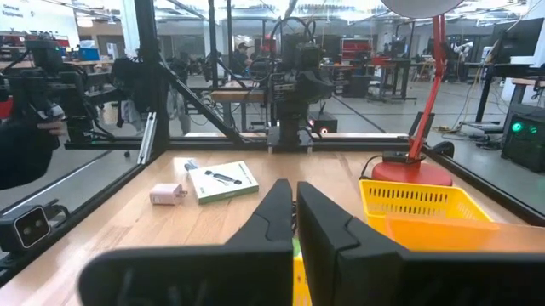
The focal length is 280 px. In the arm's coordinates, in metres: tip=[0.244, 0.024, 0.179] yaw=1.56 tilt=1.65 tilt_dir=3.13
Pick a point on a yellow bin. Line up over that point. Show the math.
Yellow bin: at (396, 198)
Going straight down, the gripper lands: below the picture
Gap right in the picture ≈ 0.188 m
Gap up in the picture ≈ 0.307 m
Picture right, in the arm's axes = (cos(yaw), sin(yaw)) = (cos(1.56), sin(1.56)) = (0.011, 1.000)
Picture up, in the arm's axes = (-sin(yaw), cos(yaw)) = (-1.000, 0.011)
Move = gap right × picture right + gap up × picture up = 0.188 × (0.011, 1.000) + 0.307 × (-1.000, 0.011) = (-0.305, 0.191) m
Target = tip + move = (0.244, 0.024) + (-0.305, 0.191) = (-0.061, 0.215) m
Length of the move = √((-0.305)² + 0.191²) = 0.360 m
Lined up to begin with (within 0.02 m)? 0.360 ≥ 0.02, so no
